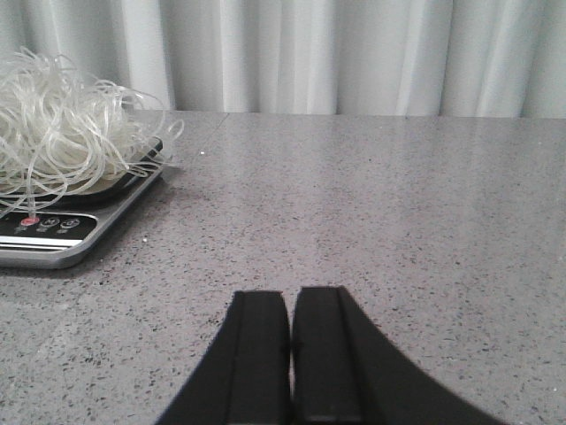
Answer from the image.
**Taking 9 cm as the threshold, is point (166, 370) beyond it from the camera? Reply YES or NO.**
YES.

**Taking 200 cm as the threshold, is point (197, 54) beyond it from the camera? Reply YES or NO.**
NO.

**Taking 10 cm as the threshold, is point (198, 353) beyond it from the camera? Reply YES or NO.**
YES.

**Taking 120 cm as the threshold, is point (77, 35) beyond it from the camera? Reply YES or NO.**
NO.

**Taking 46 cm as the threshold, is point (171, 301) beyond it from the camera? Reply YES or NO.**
NO.

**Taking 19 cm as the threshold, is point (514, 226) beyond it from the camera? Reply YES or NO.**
YES.

